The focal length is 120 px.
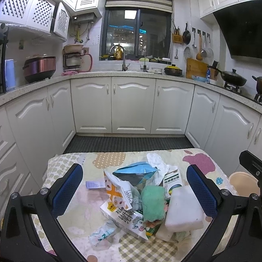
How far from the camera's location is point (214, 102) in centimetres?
88.9

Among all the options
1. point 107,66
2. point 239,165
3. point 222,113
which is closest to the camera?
point 239,165

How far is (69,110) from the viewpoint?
121.6cm

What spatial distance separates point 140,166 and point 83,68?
68.58 inches

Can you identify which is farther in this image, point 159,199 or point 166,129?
point 166,129

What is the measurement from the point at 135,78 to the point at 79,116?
0.750 metres

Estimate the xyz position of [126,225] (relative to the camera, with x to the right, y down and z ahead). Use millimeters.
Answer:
(-10, 179, 184)

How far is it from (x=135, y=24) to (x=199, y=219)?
7.113 feet

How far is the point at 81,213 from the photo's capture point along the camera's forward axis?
0.226 metres

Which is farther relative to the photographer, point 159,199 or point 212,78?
point 212,78

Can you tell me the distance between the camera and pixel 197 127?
47.68 inches

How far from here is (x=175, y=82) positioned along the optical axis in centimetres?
119.3

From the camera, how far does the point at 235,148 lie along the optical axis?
25.43 inches

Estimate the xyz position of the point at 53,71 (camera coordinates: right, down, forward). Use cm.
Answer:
(-69.6, -53.1, 85.1)

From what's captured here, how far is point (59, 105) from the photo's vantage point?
3.187ft

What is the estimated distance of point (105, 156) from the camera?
16.29 inches

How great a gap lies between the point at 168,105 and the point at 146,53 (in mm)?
950
